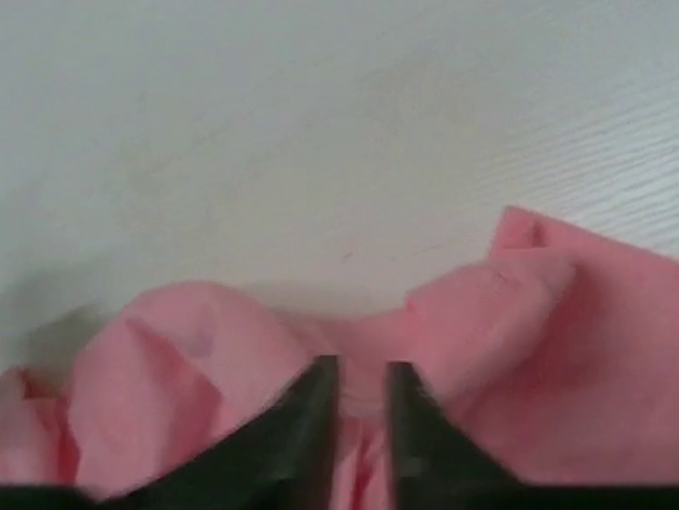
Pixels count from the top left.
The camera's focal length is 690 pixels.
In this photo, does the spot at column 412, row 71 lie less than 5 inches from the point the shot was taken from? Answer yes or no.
No

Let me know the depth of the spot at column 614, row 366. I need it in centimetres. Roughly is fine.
Estimated at 22 centimetres.

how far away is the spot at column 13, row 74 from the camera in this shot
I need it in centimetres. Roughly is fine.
About 53 centimetres.

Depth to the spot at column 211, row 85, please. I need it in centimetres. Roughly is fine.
I'd estimate 38 centimetres.

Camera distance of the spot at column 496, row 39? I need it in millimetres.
263 millimetres.

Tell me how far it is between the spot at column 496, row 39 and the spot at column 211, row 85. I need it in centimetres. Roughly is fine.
That's roughly 17 centimetres.

